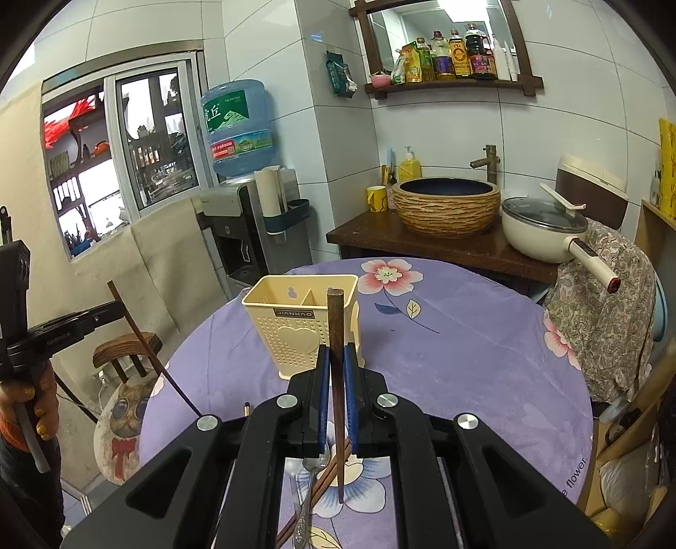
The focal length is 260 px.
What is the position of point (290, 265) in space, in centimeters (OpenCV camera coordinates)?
(-19.7, -8.2, 108.8)

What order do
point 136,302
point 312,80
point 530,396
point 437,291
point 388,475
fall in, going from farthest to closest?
point 136,302
point 312,80
point 437,291
point 530,396
point 388,475

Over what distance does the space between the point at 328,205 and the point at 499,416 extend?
0.895 meters

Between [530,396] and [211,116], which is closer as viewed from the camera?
[530,396]

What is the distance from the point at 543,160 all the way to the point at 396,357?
3.230ft

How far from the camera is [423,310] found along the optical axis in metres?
0.489

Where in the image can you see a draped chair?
(604, 313)

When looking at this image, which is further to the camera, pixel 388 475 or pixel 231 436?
pixel 388 475

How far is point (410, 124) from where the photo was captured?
967 mm

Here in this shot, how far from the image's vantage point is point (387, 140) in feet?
3.528

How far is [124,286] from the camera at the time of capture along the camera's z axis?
0.792 meters

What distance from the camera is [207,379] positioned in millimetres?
409

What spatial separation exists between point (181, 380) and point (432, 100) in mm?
1272

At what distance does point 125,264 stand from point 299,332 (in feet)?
3.069

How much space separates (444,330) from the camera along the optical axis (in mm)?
428

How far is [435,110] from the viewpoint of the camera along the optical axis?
86.3 centimetres

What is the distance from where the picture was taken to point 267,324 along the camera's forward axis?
33.1cm

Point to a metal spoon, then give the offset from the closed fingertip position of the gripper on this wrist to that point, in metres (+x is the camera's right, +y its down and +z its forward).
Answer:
(309, 490), offset (-0.034, 0.203, 0.101)

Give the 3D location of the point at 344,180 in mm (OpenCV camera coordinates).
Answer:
(29, -420, 989)
